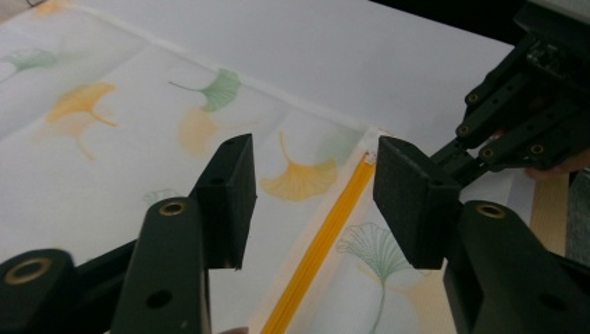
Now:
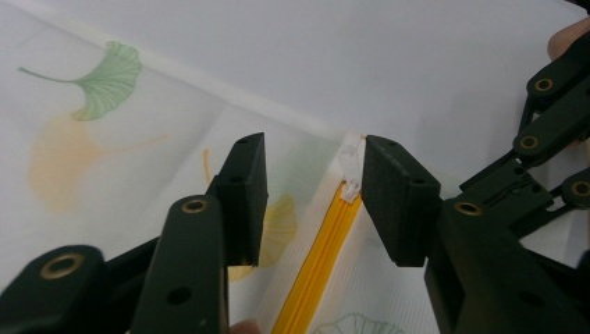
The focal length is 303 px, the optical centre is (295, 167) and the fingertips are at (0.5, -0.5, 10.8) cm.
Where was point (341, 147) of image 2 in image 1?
[366, 133]
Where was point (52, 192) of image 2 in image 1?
[193, 146]
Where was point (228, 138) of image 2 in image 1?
[294, 126]
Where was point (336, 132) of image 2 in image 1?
[361, 126]
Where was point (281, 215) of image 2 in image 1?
[327, 169]
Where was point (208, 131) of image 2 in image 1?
[282, 122]
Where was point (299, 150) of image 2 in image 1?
[338, 135]
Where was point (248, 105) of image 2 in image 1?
[306, 108]
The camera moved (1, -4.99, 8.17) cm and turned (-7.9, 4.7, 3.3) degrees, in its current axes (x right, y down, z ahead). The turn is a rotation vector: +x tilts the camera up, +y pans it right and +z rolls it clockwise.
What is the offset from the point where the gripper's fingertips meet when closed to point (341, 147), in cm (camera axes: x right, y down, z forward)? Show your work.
Same point in image 1: (366, 133)
Lens distortion: small
Without the rotation = (366, 133) rotated by (7.9, -4.7, -3.3) degrees = (338, 87)
Parallax in y = 87 - 147 = -60 px
Pixels from centre = 87 - 167 = -80 px
Depth = (focal length * move down - pixels from centre * move ahead) / parallax = (303 * (-4.99) - (-80) * 8.17) / (-60) = (-1511.97 - (-653.6)) / (-60) = -858.37 / (-60) = 14.3 cm
Right of the camera = (x - centre x) * depth / focal length = (341 - 295) * 14.3 / 303 = 2.2 cm
Down from the camera = (y - centre y) * depth / focal length = (147 - 167) * 14.3 / 303 = -0.9 cm
Offset = (right, down, depth) - fingertips = (2.2, -0.9, 14.3) - (0.5, -0.5, 10.8) = (1.7, -0.4, 3.5) cm
Between the fingers? no
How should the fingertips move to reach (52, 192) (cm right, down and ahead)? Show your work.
Same point in image 1: (193, 146)
Lens distortion: small
Without the rotation = (193, 146) rotated by (7.9, -4.7, -3.3) degrees = (160, 109)
Parallax in x = 160 - 52 = 108 px
Pixels from centre = 160 - 295 = -135 px
Depth = (focal length * move right - pixels from centre * move ahead) / parallax = (303 * 1 - (-135) * 8.17) / 108 = (303 - (-1102.95)) / 108 = 1405.95 / 108 = 13.0 cm
Right of the camera = (x - centre x) * depth / focal length = (52 - 295) * 13.0 / 303 = -10.4 cm
Down from the camera = (y - centre y) * depth / focal length = (192 - 167) * 13.0 / 303 = 1.1 cm
Offset = (right, down, depth) - fingertips = (-10.4, 1.1, 13.0) - (0.5, -0.5, 10.8) = (-10.9, 1.6, 2.2) cm
Between the fingers? no
